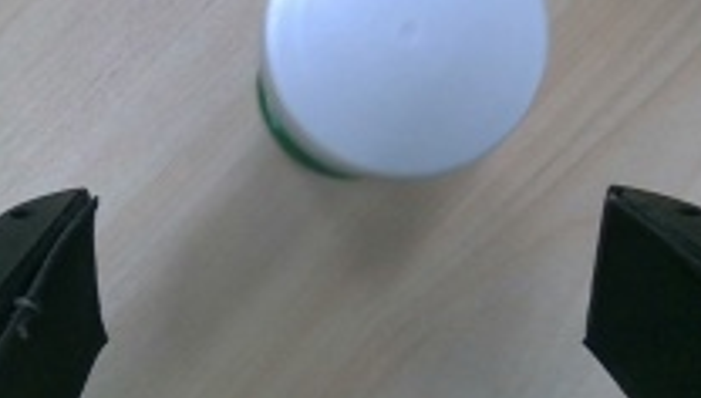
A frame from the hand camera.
[request] What distance separates the surface at (18,183) from the camera? (Unit: cm) Number only.
[reply] 14.5
[request] is the camera less than 4 centimetres away from the surface at (305,42)
(Y/N)
[reply] N
[request] So how far away from us is the small bottle at (402,35) in this picture? (Unit: cm) Number only.
[reply] 8.8
[request] The small bottle at (402,35) from the surface at (588,190), distance? (Unit: cm) Number only.
[reply] 9.3
[request] How far apart are the surface at (18,183) and the surface at (409,247) in real space, point to point? (Unit: cm) Number only.
[reply] 8.4
[request] Quick one: depth of the surface at (588,190)? (Unit: cm) Number only.
[reply] 16.7
[request] what's the real distance the surface at (294,332) to the surface at (315,204)
(Unit: cm) Number only.
[reply] 2.8
